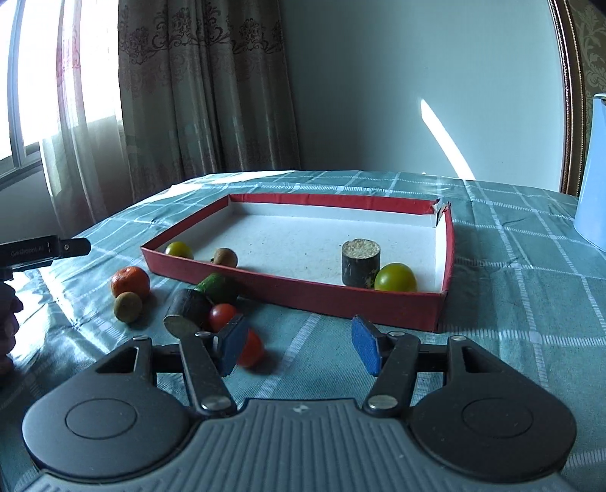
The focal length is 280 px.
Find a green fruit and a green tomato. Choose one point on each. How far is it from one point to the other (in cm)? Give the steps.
Green fruit: at (179, 250), depth ≈ 29.4 cm
Green tomato: at (396, 278), depth ≈ 20.6 cm
Difference across the image ≈ 20.8 cm
Depth difference = 29.4 - 20.6 = 8.8 cm
Straight-line distance = sqrt(difference across the image^2 + depth difference^2) = sqrt(20.8^2 + 8.8^2) = 22.6 cm
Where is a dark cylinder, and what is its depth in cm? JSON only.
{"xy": [361, 261], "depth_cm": 23.1}
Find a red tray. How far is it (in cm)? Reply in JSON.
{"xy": [295, 291], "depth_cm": 21.9}
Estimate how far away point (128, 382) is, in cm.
5.6
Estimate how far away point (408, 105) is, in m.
0.965
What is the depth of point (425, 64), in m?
0.834
